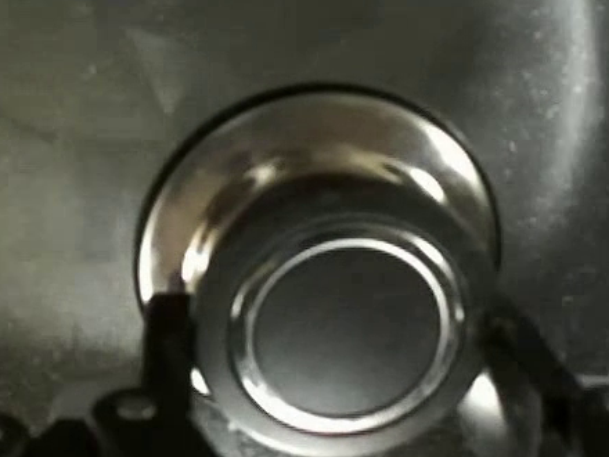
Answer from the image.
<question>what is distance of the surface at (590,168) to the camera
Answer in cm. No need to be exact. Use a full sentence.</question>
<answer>The camera sees the surface at (590,168) at a depth of 26 cm.</answer>
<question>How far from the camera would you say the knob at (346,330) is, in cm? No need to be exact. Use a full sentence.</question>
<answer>The knob at (346,330) sits 17 cm from the camera.</answer>
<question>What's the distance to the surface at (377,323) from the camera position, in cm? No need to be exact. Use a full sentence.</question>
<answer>From where the picture was taken, the surface at (377,323) is about 17 cm away.</answer>
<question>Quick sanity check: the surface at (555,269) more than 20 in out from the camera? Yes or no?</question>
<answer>No</answer>
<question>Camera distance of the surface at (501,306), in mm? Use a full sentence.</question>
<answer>From the lens, the surface at (501,306) is about 168 mm away.</answer>
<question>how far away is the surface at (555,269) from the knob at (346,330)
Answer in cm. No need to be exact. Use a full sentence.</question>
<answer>The distance from the knob at (346,330) to the surface at (555,269) is 11 cm.</answer>
